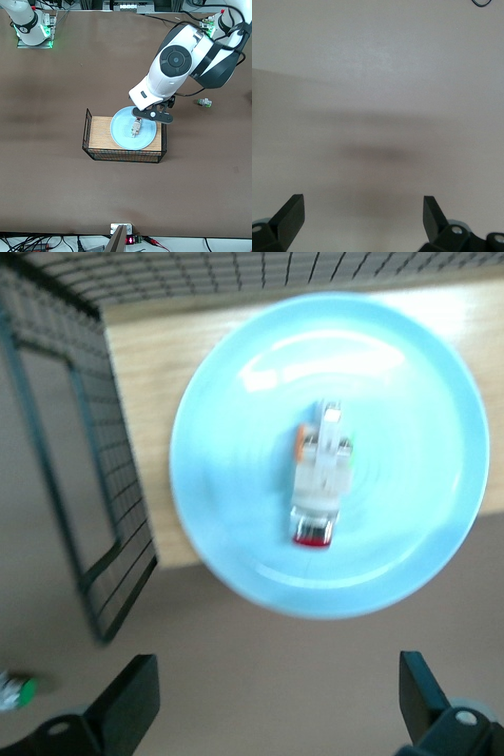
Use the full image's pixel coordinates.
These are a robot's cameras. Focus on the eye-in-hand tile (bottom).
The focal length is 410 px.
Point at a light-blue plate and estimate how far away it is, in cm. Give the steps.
Pixel: (409, 461)
Edges: (231, 587), (425, 328)
Apparent size = √((425 - 231)² + (587 - 328)²) = 324 px
True size ≈ 18.4 cm
Depth = focal length × true size / apparent size = 410 × 18.4 / 324 = 23.3 cm
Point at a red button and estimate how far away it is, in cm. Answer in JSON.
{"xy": [311, 541], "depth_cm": 22.8}
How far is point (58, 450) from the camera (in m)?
0.380
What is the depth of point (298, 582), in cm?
25.9
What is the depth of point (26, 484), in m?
0.383
